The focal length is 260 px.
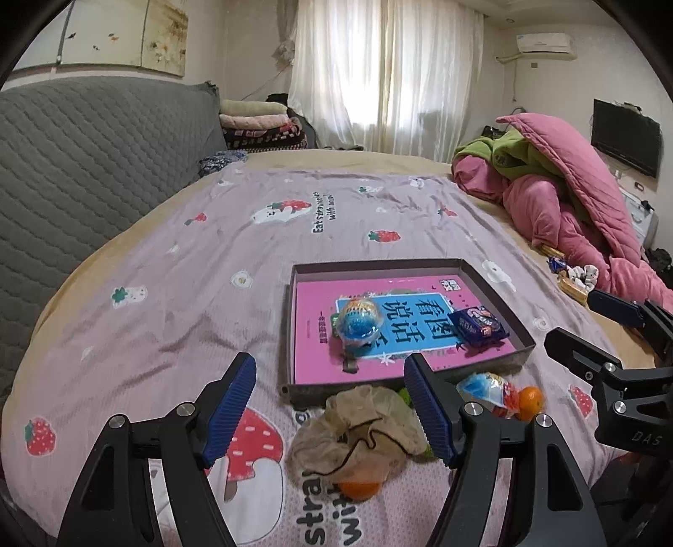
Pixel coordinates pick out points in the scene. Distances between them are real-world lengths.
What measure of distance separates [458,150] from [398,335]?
1146 millimetres

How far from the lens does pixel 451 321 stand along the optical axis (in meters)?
0.325

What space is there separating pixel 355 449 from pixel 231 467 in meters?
0.116

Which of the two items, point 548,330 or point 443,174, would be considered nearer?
point 548,330

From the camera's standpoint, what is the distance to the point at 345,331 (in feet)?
0.912

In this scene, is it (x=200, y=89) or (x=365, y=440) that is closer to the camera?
(x=365, y=440)

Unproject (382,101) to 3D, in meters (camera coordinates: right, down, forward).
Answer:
(0.529, -1.975, 2.187)

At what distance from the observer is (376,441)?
0.162m

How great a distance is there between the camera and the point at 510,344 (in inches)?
11.30

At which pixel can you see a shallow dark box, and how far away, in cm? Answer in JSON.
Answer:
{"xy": [486, 299], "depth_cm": 36.1}

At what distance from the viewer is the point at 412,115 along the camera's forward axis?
230.6 centimetres

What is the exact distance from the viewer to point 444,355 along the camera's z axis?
286mm

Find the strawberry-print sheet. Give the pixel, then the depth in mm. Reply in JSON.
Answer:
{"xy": [189, 261], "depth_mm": 439}

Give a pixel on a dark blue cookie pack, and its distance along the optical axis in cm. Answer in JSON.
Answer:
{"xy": [477, 326], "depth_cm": 28.5}

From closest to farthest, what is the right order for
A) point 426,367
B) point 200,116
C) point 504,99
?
point 426,367
point 200,116
point 504,99

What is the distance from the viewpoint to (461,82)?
2.019 metres

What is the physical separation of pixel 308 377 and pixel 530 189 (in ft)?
2.644

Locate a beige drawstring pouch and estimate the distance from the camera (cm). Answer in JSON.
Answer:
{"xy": [361, 425], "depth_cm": 17.4}

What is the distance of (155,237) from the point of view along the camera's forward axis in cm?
51.9

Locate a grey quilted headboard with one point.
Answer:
(84,168)

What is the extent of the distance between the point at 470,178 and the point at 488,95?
258.3 cm

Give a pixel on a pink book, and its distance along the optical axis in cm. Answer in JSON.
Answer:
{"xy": [319, 358], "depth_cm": 28.9}

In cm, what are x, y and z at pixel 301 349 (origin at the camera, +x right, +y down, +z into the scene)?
(-3.6, 7.1, 29.9)
